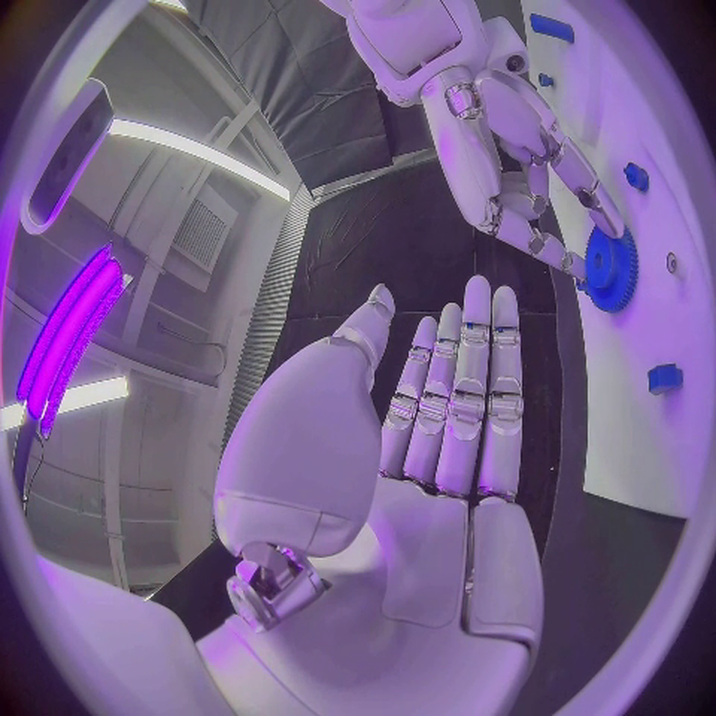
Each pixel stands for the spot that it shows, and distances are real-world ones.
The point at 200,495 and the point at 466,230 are 242.7 cm apart.
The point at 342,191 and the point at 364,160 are 24.2 cm apart.
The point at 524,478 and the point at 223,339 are 213.2 cm apart.
